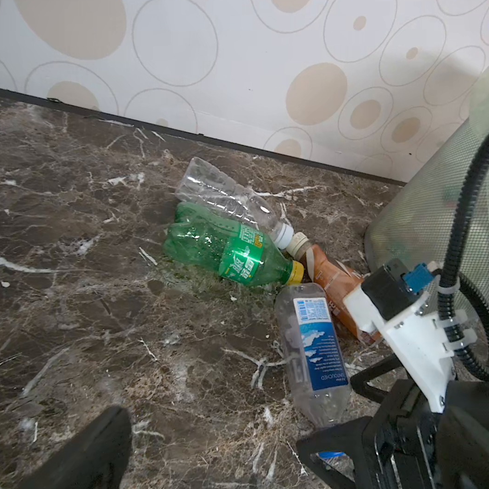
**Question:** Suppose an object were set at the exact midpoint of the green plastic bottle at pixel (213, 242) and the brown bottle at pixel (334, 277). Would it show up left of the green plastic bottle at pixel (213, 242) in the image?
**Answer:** no

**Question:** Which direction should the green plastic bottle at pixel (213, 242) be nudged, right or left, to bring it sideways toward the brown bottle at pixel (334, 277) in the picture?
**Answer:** right

